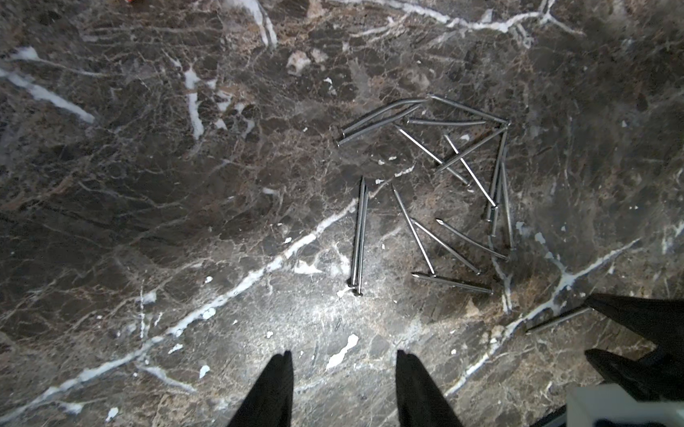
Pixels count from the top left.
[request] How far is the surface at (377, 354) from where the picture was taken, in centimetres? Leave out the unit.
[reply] 20.9
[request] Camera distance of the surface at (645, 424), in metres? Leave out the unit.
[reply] 0.121
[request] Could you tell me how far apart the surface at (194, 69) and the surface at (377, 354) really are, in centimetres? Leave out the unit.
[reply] 22.2
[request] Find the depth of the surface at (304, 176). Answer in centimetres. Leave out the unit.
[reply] 18.7
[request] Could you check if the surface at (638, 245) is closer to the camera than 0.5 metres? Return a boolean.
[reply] True
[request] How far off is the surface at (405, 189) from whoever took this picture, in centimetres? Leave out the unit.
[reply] 20.6
